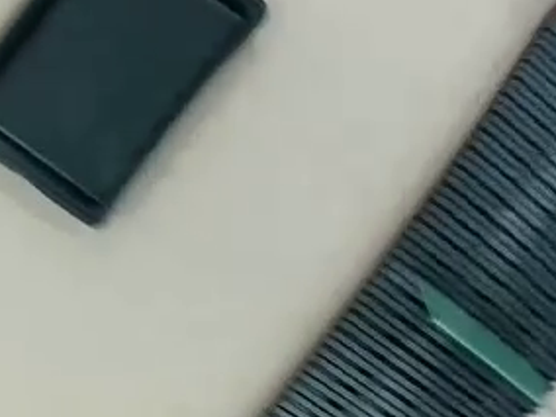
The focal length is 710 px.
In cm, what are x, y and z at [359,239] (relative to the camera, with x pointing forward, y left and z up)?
(50.8, -5.9, -2.2)

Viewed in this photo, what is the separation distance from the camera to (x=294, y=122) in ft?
1.624

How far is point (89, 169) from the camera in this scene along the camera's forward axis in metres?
0.479

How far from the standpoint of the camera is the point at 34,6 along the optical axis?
0.441m

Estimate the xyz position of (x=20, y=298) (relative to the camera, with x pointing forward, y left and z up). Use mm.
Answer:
(482, 187, -64)

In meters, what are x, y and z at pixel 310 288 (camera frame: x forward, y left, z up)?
(0.508, -0.024, -0.058)

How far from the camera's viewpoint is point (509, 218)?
0.497m

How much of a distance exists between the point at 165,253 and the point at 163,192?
43 millimetres

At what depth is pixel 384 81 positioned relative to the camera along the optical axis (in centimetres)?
49.9

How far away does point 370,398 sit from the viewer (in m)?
0.498

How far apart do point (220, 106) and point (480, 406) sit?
0.297 m

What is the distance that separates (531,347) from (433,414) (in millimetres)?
92

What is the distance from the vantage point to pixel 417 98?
0.503m

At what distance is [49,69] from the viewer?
46.9 cm

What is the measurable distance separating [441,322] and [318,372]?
9.6cm

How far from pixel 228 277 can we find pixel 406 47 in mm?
212

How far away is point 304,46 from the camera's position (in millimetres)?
491

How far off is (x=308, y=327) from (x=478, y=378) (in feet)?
0.451
